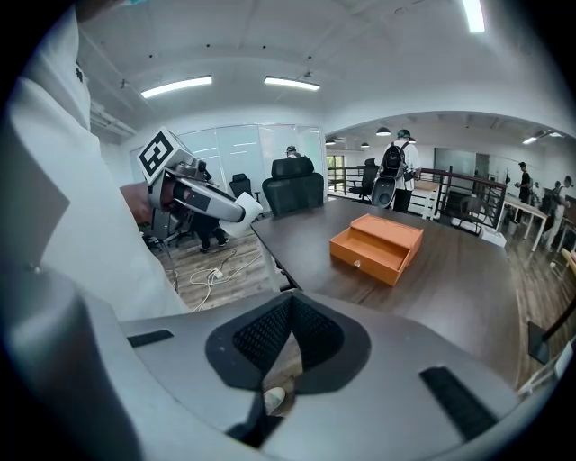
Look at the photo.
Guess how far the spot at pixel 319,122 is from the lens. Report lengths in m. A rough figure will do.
3.78
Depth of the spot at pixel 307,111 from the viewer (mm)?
3483
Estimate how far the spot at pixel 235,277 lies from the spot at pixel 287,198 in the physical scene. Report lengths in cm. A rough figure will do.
116
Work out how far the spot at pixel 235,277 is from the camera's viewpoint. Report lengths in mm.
1544
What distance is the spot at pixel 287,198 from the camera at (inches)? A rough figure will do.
43
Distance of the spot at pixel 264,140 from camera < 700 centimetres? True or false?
true
